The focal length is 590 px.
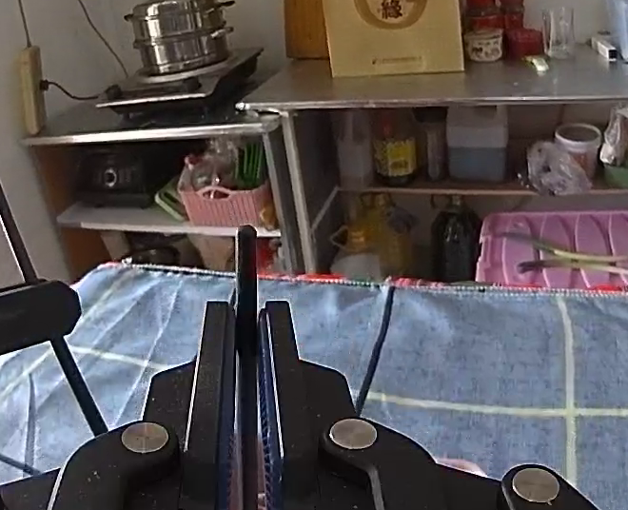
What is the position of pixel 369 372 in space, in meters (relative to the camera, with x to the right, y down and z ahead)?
(0.048, 0.100, 0.492)

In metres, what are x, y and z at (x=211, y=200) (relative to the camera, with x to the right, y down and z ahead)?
(-0.238, -0.126, 1.347)

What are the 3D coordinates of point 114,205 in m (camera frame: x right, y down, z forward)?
(-0.544, -0.128, 1.538)

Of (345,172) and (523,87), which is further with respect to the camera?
(345,172)

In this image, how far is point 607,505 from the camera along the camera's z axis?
0.330 metres

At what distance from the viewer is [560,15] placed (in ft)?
4.111

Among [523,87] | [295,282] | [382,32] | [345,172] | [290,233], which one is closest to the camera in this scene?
[295,282]

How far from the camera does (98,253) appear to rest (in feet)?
5.562

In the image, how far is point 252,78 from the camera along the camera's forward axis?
1.576 m

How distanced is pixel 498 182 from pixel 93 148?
1.097 m

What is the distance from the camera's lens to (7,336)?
155mm

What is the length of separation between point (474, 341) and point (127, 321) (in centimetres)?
34.8

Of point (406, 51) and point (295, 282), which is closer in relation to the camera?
point (295, 282)

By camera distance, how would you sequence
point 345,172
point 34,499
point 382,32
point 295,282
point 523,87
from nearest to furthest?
point 34,499 → point 295,282 → point 523,87 → point 382,32 → point 345,172

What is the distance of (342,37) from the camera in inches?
49.67

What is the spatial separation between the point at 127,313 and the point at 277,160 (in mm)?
725

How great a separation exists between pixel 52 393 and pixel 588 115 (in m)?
1.419

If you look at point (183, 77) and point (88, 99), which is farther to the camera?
point (88, 99)

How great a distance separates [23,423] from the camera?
1.529 feet

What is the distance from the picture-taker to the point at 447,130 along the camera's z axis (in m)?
1.449

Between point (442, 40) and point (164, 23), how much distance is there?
666 mm

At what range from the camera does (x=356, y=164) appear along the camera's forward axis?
1545 millimetres

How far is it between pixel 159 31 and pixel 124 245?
66.8cm
